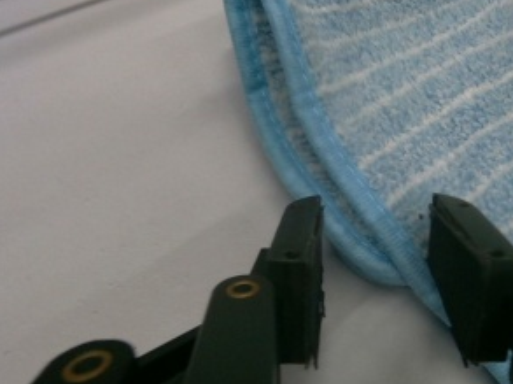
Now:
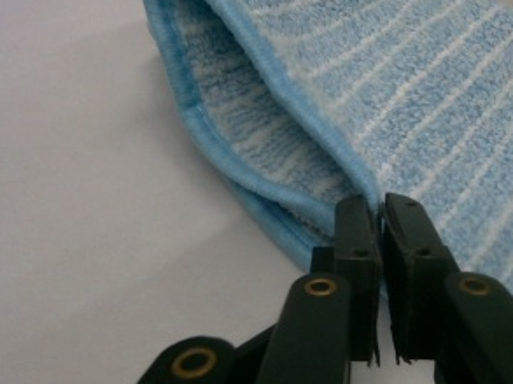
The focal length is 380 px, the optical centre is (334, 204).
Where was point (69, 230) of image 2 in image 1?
[249, 205]
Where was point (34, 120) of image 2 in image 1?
[208, 110]
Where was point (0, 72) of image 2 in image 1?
[178, 71]
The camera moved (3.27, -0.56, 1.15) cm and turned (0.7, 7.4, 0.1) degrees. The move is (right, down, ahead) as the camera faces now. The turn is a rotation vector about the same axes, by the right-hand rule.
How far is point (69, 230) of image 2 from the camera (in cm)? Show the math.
Same point in image 1: (249, 205)
Lens distortion: small
With the camera's turn undone = (249, 205) rotated by (-0.7, -7.4, -0.1) degrees = (196, 210)
Parallax in x = 196 - 69 = 127 px
Pixels from centre = 196 - 334 = -138 px
Depth = (focal length × move right - pixels from centre × move ahead) / parallax = (380 × 3.27 - (-138) × 1.15) / 127 = (1242.6 - (-158.7)) / 127 = 1401.3 / 127 = 11.0 cm
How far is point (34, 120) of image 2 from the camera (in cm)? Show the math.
Same point in image 1: (208, 110)
Lens distortion: small
With the camera's turn undone = (208, 110) rotated by (-0.7, -7.4, -0.1) degrees = (151, 110)
Parallax in x = 151 - 34 = 117 px
Pixels from centre = 151 - 334 = -183 px
Depth = (focal length × move right - pixels from centre × move ahead) / parallax = (380 × 3.27 - (-183) × 1.15) / 117 = (1242.6 - (-210.45)) / 117 = 1453.05 / 117 = 12.4 cm
